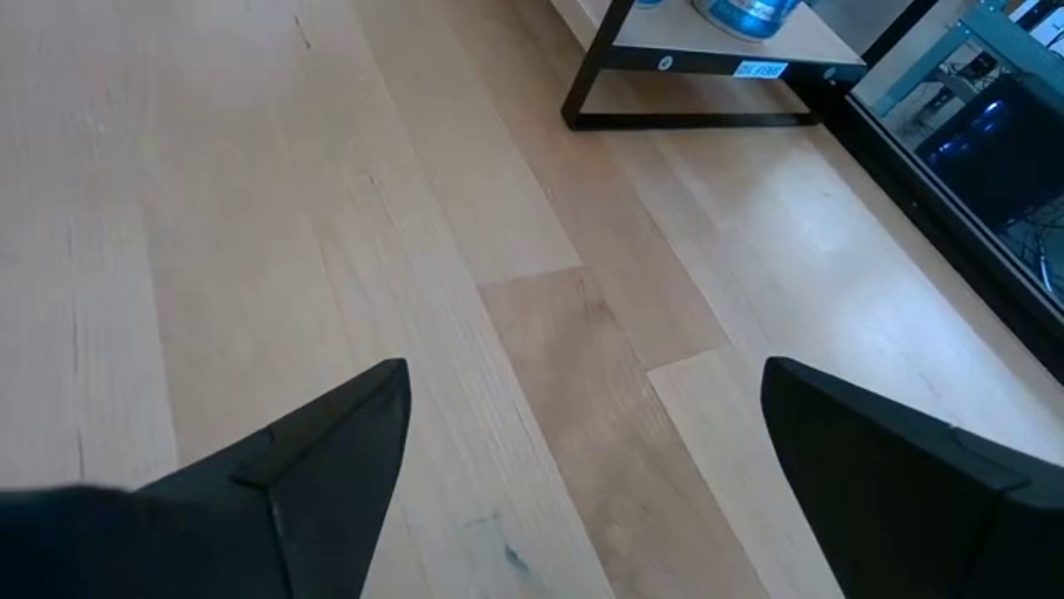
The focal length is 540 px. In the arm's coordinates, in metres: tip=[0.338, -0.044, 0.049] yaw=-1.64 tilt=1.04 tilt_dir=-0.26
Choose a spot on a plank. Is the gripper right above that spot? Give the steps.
Plank: pixel (670, 549)
Spot straight below the gripper: (504, 483)
Gap right in the image ≈ 0.051 m
Gap up in the image ≈ -0.014 m
Image right, in the arm's axes = (cos(yaw), sin(yaw)) = (cos(-1.64), sin(-1.64)) = (-0.069, -0.998)
Image up, in the arm's axes = (-sin(yaw), cos(yaw)) = (0.998, -0.069)
Move = gap right × image right + gap up × image up = 0.051 × (-0.069, -0.998) + (-0.014) × (0.998, -0.069) = (-0.017, -0.050) m
New position = tip + move = (0.338, -0.044) + (-0.017, -0.050) = (0.321, -0.094) m
Length of the move = √((-0.017)² + (-0.050)²) = 0.053 m
Lined up (within 0.02 m)? 0.053 ≥ 0.02, so no
